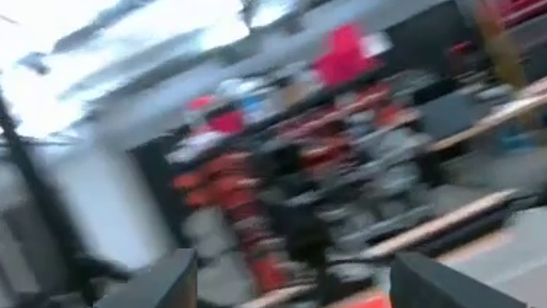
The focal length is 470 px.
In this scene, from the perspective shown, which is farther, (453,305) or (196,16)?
(196,16)

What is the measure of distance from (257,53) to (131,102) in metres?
1.20

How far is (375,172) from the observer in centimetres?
240.7

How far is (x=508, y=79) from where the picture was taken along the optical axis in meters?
2.96

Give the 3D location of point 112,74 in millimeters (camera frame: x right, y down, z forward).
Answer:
(-1421, -693, 4073)

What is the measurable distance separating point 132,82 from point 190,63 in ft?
1.76

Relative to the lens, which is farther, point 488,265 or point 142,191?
point 142,191

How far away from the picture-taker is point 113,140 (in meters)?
4.08

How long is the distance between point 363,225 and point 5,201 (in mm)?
2990

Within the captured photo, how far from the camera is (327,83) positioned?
2.42 m

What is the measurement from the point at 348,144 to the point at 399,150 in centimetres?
25.1

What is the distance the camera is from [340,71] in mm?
2423

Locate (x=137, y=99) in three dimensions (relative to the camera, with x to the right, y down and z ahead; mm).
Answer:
(-1212, -478, 4104)

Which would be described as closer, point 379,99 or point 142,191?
point 379,99

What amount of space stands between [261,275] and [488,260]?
234.3 centimetres

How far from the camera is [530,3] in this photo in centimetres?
393.8

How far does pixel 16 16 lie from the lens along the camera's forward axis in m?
3.65

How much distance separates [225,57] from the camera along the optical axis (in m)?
4.17

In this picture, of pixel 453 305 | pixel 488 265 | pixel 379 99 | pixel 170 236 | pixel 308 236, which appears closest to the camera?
pixel 453 305

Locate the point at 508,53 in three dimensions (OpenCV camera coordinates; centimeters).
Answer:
(149.6, -63.8, 310.2)

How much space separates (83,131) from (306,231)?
3.78 metres

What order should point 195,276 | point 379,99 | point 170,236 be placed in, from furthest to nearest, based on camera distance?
point 170,236 > point 379,99 > point 195,276

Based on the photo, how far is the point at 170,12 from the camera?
404.3 cm
